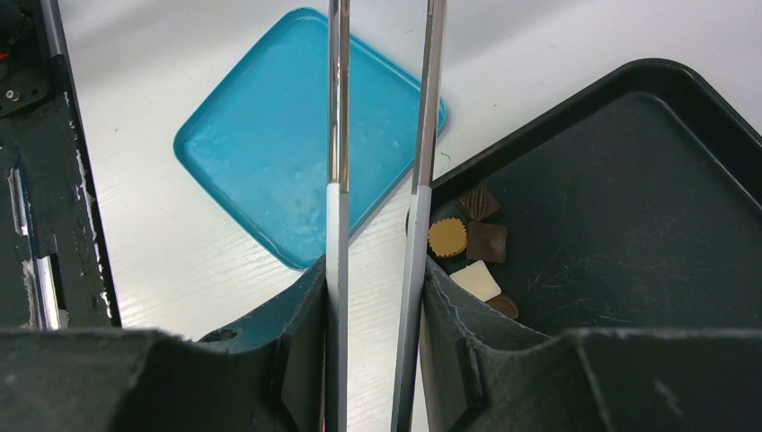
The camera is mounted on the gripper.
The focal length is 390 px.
fingertip plane to the dark chocolate at (488, 234)	3 inches
the dark chocolate at (488, 234) left/right from fingers	right 3 inches
left or right the black tray at (623, 180)	right
